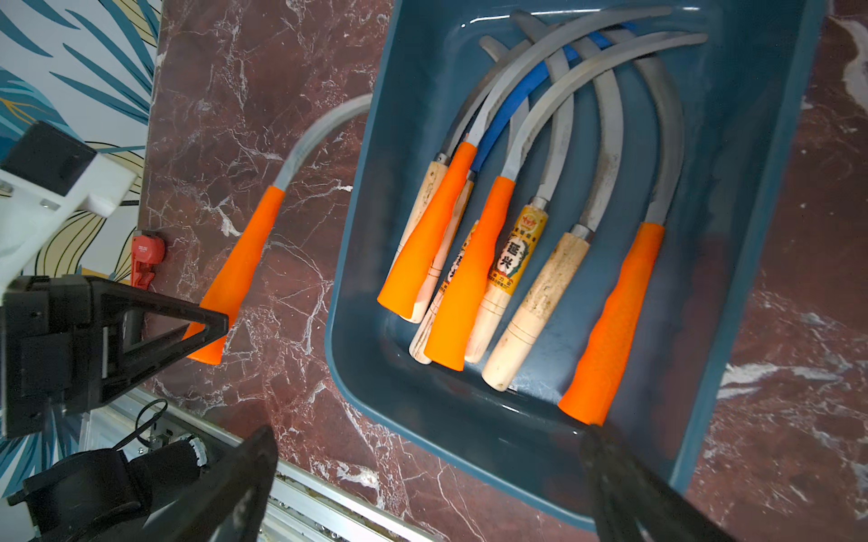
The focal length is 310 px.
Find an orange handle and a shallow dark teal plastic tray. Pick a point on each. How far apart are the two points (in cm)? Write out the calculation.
Orange handle: pixel (589, 398), depth: about 22.3 cm
Shallow dark teal plastic tray: pixel (507, 435), depth: about 23.6 cm
Difference across the image: about 6.5 cm
Depth difference = 23.6 - 22.3 = 1.3 cm
Distance = sqrt(difference across the image^2 + depth difference^2) = sqrt(6.5^2 + 1.3^2) = 6.6 cm
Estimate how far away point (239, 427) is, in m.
0.39
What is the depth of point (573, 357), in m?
0.24
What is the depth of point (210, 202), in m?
0.43
